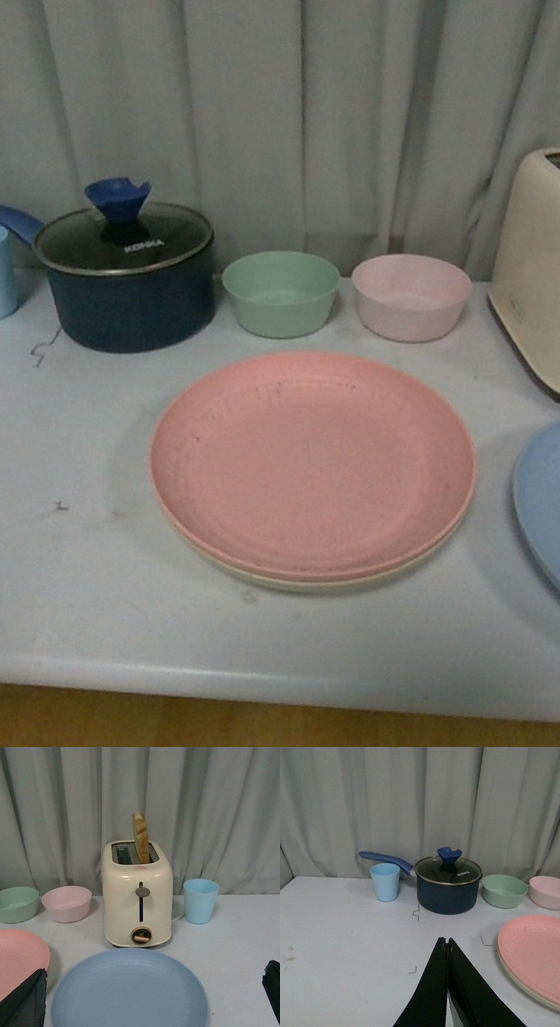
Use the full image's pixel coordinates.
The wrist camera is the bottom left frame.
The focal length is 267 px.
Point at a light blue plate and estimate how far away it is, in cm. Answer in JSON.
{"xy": [129, 1008], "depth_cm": 39.8}
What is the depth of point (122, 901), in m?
0.47
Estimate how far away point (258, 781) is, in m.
0.55
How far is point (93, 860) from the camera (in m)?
0.64
